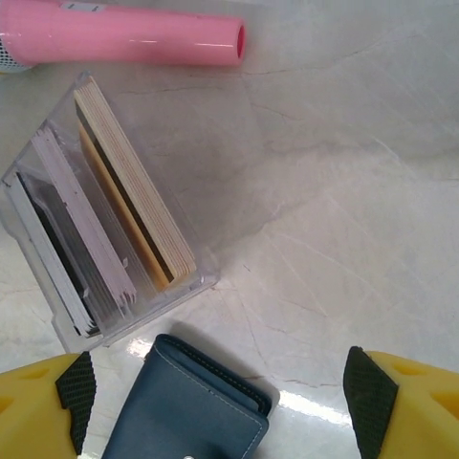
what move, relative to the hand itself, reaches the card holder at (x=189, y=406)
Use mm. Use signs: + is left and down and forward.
(15, 106, 74)
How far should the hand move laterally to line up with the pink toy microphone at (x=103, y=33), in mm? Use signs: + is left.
59
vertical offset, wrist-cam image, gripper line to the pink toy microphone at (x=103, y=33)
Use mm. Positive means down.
-79
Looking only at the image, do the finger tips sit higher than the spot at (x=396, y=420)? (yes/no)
yes
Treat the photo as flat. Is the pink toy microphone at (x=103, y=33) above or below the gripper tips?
above
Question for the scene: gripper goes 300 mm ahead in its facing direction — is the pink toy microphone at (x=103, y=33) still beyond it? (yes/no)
no
